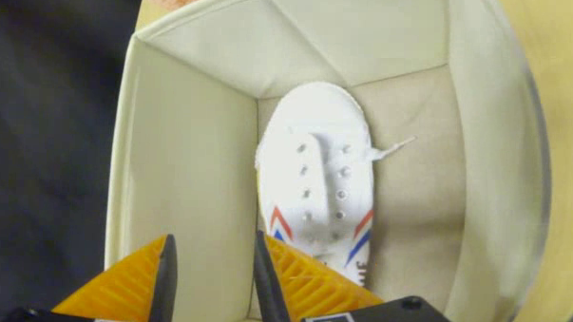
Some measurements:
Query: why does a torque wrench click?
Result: It clicks to tell you the set torque has been reached so you stop tightening.
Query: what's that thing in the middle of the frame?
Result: It's a white shoe with lace holes and red and blue stripes.
Query: For this image, is the camera closer to the surface at column 104, row 312 or not, when compared with the surface at column 289, row 175? Yes or no?
Result: Yes
Query: Please report the distance between the lens and the cream fabric storage box near column 187, row 149. (Unit: centimeters)
Result: 20.2 cm
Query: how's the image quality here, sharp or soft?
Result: It's a bit soft and low-res, with some haze over the picture.
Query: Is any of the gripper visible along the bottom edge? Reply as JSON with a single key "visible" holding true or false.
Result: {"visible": true}
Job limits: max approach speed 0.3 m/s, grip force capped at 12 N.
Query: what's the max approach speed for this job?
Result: 0.3 m/s
Query: Where along the depth axis is the surface at column 415, row 265, counting from the camera in centimeters?
Result: 22.1 cm
Query: The surface at column 179, row 157 and the surface at column 375, row 198: which of them is farther from the lens?
Result: The surface at column 375, row 198
